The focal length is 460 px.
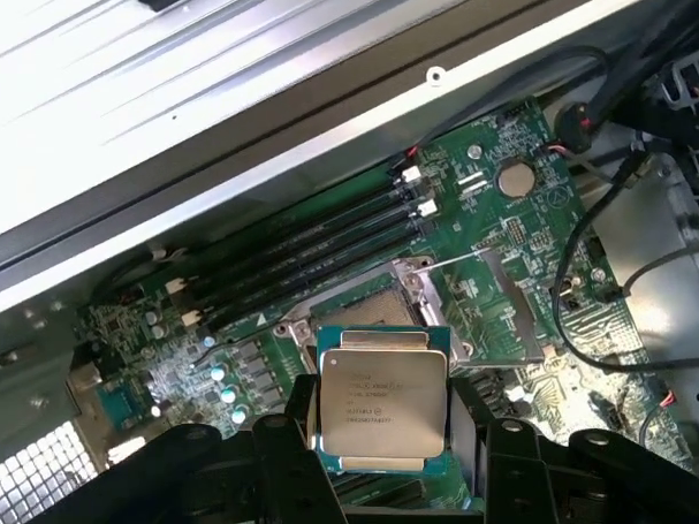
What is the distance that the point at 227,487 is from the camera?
94 mm

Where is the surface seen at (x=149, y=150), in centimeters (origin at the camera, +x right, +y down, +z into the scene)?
(-13.6, -7.6, 30.7)

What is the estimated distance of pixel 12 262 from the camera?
0.12 m

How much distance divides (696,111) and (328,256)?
210 millimetres

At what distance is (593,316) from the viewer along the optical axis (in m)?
0.27

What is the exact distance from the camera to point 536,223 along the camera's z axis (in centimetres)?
26.6

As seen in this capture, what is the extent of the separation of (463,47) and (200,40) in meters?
0.24

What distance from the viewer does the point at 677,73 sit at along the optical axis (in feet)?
0.78

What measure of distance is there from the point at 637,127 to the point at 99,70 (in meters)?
0.34

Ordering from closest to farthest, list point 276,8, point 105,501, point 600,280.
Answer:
point 105,501, point 600,280, point 276,8

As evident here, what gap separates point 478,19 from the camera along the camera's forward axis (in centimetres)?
11.2

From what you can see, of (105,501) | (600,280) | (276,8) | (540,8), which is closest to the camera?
(105,501)

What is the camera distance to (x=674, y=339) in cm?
27.9

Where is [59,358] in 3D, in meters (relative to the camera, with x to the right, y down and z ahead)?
(-0.145, 0.048, 0.223)

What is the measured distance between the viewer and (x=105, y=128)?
30.3cm

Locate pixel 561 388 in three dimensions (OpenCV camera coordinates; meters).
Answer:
(0.128, 0.076, 0.271)

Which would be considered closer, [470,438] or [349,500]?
[470,438]

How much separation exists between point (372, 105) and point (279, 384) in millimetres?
206

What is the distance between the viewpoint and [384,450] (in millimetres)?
136

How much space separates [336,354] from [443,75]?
0.08 metres

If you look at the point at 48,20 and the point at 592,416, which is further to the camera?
the point at 48,20

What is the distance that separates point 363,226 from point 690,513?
0.692ft

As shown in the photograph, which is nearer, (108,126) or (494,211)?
(494,211)
